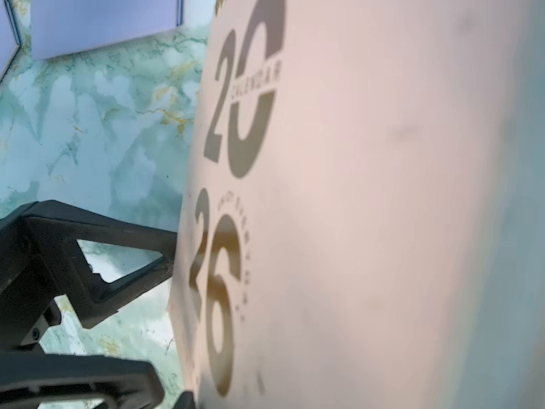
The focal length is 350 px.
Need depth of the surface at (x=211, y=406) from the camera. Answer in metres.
0.084 m.
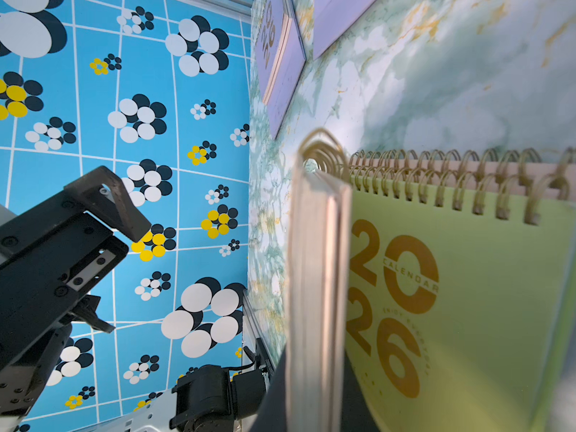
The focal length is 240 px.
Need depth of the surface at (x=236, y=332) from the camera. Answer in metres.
0.742 m.
